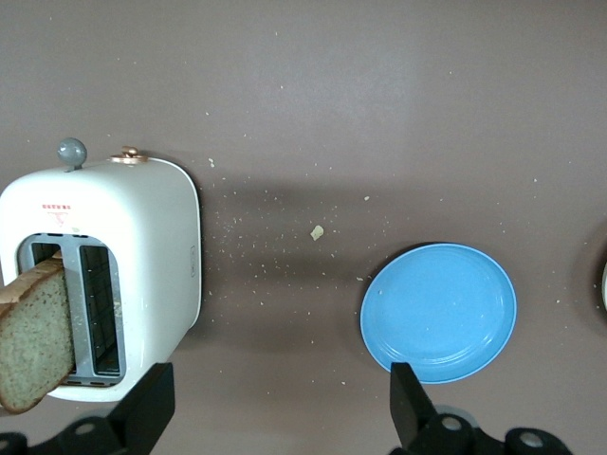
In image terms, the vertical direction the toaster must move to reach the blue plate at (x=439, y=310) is down.
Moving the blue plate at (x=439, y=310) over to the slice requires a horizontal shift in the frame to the left.
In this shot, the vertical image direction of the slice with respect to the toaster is down.
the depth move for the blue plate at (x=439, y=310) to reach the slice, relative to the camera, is closer
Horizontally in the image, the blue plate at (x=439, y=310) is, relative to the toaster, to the right.
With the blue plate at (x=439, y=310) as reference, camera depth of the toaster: closer.
